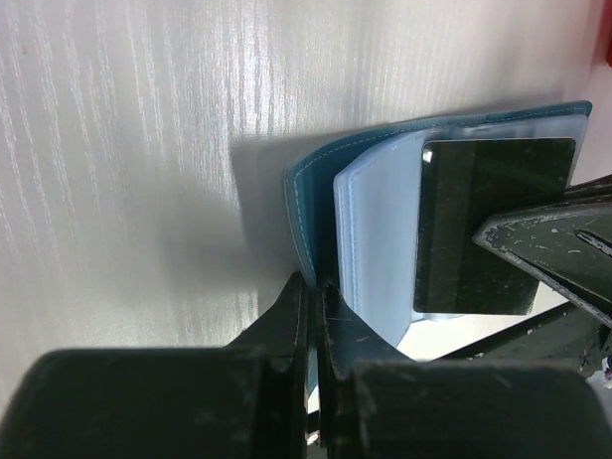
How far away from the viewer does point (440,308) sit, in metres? 0.176
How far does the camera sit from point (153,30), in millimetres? 94
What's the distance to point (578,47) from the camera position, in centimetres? 17.5
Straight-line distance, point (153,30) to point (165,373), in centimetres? 9.0
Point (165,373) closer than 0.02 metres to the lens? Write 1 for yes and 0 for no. 0
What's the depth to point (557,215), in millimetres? 143
